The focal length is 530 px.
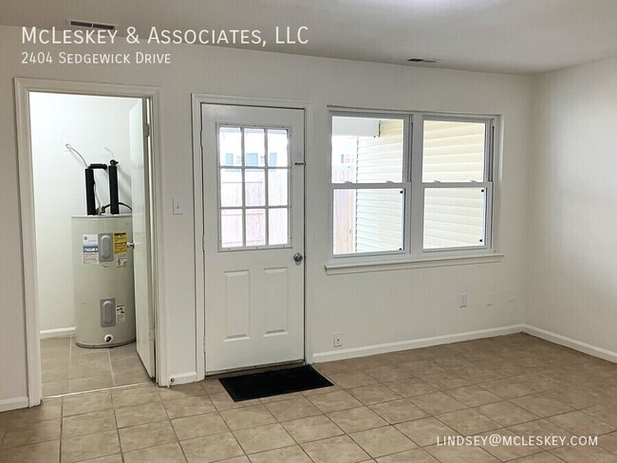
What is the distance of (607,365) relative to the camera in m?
4.21

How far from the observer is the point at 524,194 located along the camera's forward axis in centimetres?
501

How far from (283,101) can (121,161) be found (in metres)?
1.96

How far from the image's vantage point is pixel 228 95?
3.77 metres

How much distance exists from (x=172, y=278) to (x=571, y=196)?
11.2 feet

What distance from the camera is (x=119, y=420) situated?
3221 millimetres

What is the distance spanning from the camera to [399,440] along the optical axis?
9.73 feet

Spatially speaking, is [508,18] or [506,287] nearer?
[508,18]

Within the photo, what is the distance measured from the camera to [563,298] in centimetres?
473

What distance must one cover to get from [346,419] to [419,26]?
2432 millimetres

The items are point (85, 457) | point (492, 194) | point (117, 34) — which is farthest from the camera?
point (492, 194)

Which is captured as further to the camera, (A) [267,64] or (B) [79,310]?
(B) [79,310]

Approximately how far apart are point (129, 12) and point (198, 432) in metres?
2.39

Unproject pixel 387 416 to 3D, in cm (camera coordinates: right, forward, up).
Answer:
(49, 326, -114)

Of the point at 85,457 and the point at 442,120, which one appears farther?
the point at 442,120

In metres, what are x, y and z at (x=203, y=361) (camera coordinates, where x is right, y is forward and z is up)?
(-0.76, 3.87, -0.94)

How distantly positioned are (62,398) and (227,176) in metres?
1.87

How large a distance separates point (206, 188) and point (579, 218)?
3144 millimetres

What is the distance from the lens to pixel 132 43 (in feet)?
11.4

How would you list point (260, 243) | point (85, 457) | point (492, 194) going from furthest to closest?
1. point (492, 194)
2. point (260, 243)
3. point (85, 457)

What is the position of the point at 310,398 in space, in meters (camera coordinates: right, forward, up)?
(0.02, 3.55, -1.11)

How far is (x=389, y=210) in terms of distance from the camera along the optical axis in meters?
4.54

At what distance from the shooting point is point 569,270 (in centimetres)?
467
